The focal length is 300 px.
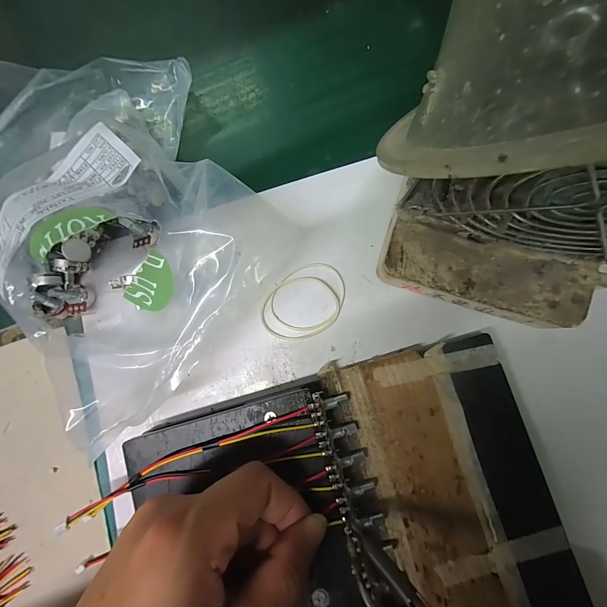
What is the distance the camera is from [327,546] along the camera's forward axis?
16.4 centimetres

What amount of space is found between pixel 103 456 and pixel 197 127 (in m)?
0.241

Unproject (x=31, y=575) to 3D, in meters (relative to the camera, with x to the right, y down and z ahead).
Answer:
(-0.183, 0.182, 0.199)

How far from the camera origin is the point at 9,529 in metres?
0.202

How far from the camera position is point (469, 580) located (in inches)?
6.39

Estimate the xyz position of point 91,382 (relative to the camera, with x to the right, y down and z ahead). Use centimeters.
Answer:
(-14.8, 5.5, 20.6)

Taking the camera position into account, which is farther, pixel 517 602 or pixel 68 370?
pixel 68 370

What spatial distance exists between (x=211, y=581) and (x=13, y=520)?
201mm

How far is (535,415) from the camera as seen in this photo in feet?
0.589

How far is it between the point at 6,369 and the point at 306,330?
0.217 m

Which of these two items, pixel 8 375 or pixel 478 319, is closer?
pixel 478 319

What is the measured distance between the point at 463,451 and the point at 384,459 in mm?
45

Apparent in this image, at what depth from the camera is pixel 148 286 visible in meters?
0.171

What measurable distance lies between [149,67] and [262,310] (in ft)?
0.639

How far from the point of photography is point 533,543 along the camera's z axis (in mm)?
163

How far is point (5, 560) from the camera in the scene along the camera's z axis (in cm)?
20.0

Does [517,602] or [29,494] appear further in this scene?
[29,494]

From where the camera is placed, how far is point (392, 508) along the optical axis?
17.0 centimetres

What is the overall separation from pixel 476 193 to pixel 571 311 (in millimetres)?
92

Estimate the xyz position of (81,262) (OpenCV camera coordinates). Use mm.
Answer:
(-157, -29, 209)

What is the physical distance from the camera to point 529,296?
0.163 m
